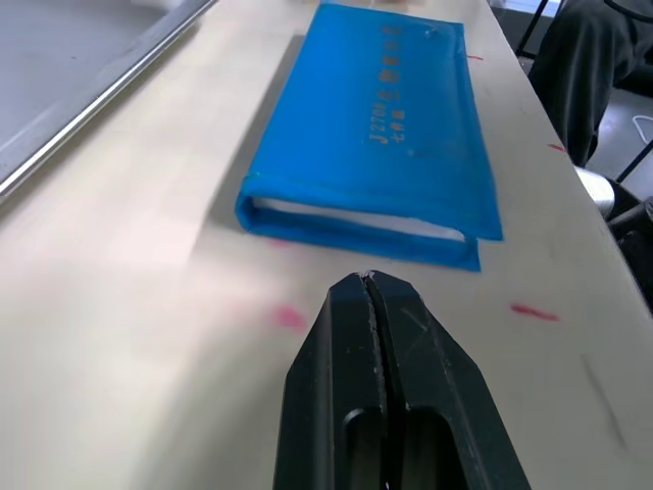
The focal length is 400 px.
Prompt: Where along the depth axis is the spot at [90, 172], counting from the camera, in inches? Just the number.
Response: 6.1

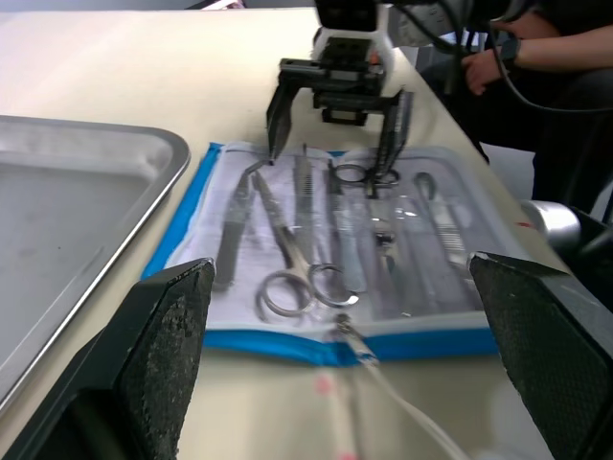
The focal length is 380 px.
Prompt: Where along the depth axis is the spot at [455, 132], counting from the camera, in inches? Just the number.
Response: 11.9

